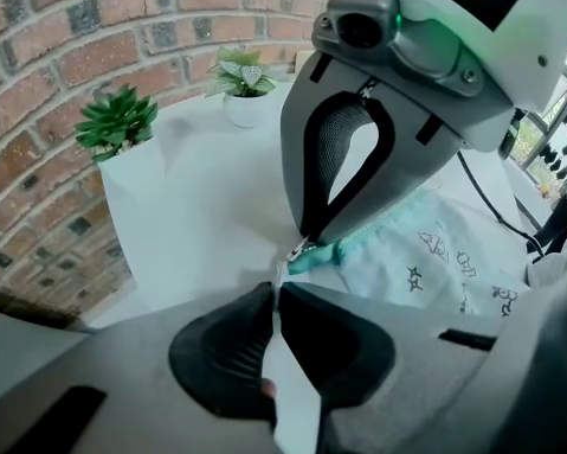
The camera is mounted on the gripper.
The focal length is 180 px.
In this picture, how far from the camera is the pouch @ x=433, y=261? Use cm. Around 10.3 centimetres.
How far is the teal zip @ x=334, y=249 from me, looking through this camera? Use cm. Close to 12.2 centimetres.
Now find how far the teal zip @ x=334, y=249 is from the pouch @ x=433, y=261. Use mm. roughly 70 millimetres
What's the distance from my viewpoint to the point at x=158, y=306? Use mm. Roughly 100 millimetres from the viewpoint.
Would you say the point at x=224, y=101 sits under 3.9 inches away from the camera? no
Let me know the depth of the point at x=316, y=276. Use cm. About 11.9 centimetres.
